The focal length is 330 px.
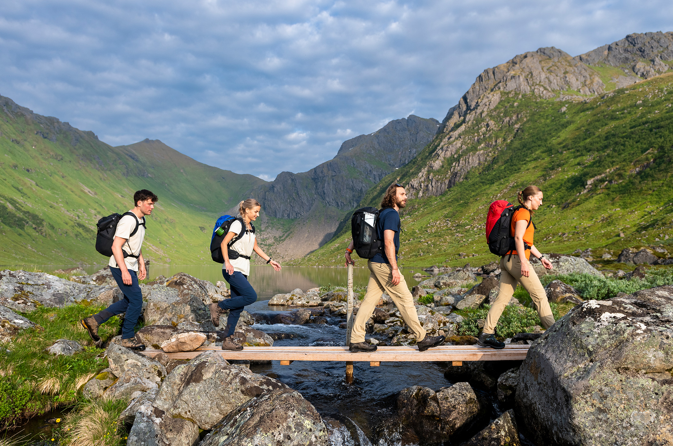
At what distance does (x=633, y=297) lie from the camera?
7613 mm

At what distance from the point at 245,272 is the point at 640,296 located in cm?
946

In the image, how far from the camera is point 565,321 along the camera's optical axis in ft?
20.3

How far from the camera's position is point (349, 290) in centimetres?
1006

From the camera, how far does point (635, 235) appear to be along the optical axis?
7756cm

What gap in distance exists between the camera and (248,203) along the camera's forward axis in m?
9.05

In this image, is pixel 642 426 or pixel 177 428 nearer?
pixel 642 426

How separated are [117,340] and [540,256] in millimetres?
11632

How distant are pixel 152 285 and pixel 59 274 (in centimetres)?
1051

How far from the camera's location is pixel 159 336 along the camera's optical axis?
9.70m

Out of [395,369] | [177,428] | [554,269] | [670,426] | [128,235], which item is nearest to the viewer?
[670,426]

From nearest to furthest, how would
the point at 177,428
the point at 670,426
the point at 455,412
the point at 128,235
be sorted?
the point at 670,426, the point at 177,428, the point at 455,412, the point at 128,235

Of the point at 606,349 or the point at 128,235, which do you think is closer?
the point at 606,349

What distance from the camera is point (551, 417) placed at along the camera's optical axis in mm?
5586

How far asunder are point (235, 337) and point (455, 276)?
42025mm

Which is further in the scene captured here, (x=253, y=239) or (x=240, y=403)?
(x=253, y=239)

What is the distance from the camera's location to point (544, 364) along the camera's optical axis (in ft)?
19.7

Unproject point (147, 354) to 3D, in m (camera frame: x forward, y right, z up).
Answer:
(8.80, -5.11, -3.55)

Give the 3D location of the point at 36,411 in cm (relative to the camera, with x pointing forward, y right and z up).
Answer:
(667, -614, -387)

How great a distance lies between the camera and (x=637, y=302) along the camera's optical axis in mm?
6328

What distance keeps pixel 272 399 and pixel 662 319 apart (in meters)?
6.81

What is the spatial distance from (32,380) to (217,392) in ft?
13.8

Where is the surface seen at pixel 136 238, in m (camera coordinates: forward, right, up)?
(8.75, -5.37, -0.42)
